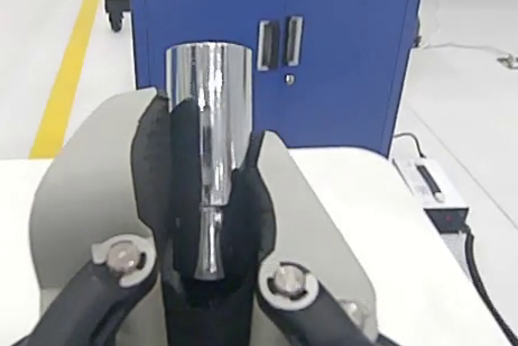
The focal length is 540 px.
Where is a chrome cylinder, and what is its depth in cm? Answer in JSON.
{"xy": [211, 78], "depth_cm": 11.8}
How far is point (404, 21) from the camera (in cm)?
117.0
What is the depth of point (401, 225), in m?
0.530
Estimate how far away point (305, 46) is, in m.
1.169
